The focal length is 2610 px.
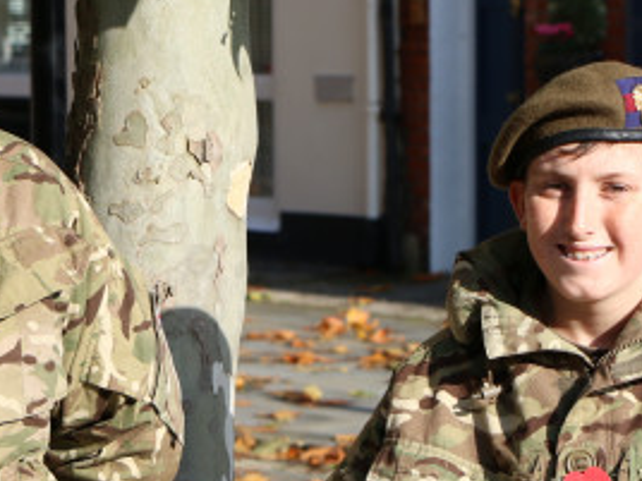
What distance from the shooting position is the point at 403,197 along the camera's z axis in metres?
19.2

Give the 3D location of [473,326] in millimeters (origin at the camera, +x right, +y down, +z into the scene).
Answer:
(206, 117, 3545)

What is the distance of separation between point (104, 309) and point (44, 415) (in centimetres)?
19

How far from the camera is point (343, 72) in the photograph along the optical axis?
63.9 ft

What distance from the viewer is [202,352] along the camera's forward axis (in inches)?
180

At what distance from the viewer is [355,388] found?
44.4 feet

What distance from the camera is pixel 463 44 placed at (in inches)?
756

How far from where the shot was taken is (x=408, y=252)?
19.1 m

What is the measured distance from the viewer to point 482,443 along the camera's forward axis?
11.4ft

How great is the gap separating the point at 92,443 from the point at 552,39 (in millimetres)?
14361

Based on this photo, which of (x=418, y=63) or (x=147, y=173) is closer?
(x=147, y=173)

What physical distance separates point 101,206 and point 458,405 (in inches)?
48.4

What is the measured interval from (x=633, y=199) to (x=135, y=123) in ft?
4.17

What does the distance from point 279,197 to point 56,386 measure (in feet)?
55.2

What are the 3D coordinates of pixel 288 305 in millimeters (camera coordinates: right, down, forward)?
(-216, 432, 17450)

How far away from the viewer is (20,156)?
364 centimetres

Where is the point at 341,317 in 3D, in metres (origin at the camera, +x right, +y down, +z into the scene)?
(0.13, 0.49, 16.65)

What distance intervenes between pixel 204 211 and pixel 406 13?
1467 cm

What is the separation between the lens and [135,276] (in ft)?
12.4

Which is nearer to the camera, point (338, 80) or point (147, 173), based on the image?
point (147, 173)
